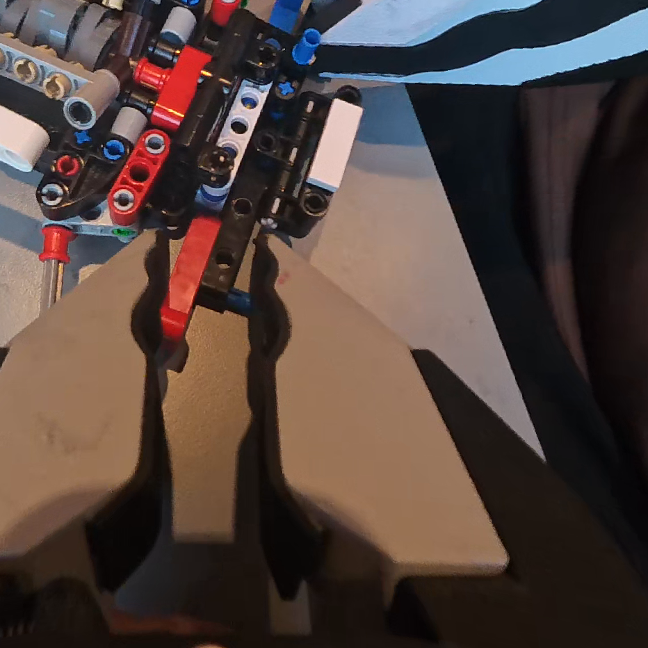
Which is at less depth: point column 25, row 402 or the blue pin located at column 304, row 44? point column 25, row 402
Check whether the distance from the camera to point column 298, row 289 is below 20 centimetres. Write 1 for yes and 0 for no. 1
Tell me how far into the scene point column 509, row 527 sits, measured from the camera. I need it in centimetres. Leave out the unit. 7.4
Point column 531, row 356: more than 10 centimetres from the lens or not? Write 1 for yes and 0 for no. 1
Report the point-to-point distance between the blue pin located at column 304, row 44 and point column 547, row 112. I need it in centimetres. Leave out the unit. 18.8
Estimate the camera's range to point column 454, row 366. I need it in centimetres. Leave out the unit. 16.9
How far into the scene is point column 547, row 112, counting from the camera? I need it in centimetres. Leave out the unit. 29.0
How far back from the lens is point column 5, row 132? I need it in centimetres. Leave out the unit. 9.5
